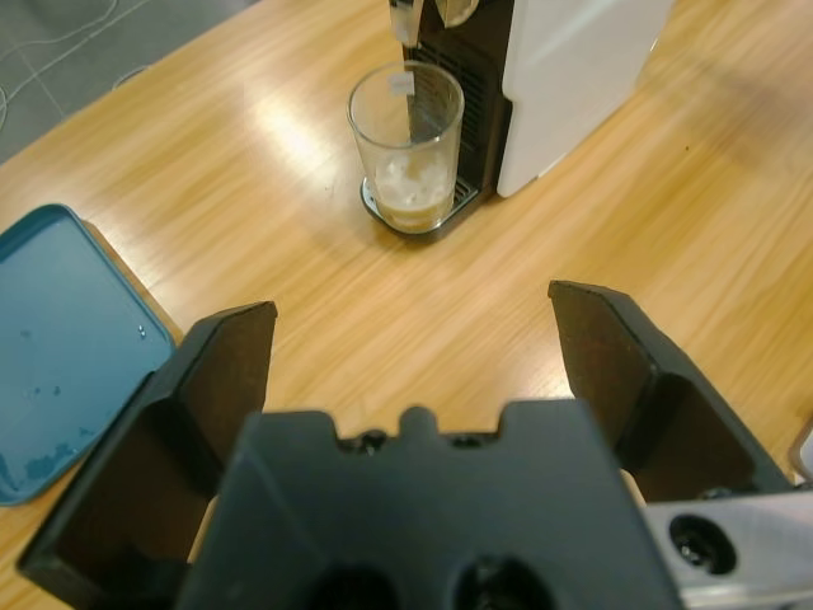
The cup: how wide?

Approximately 6.2 centimetres

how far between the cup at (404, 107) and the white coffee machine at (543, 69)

Approximately 9.5 centimetres

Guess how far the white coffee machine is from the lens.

Approximately 22.5 centimetres

